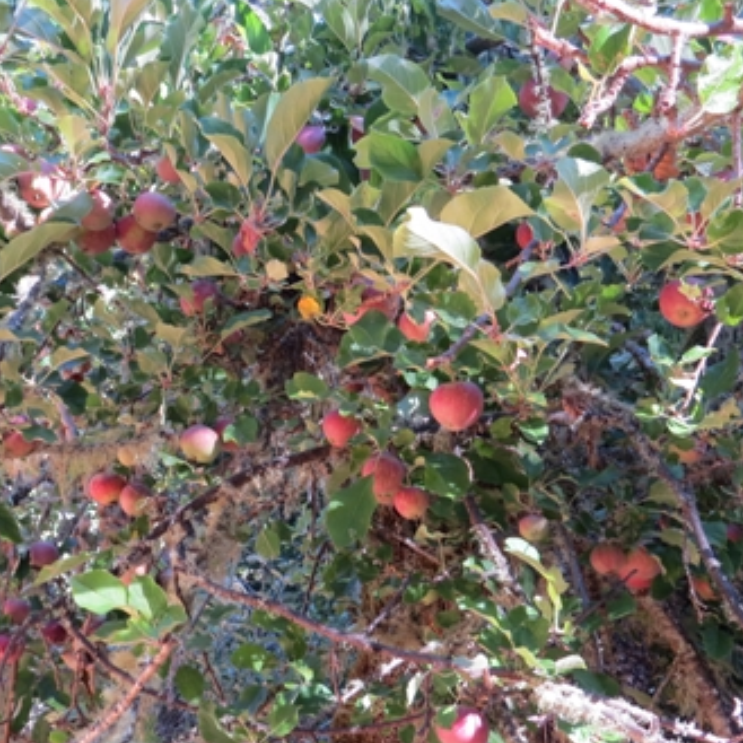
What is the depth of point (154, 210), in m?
1.411
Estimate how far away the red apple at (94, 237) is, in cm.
146.1
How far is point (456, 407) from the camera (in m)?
1.228
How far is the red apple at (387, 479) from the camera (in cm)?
138.4
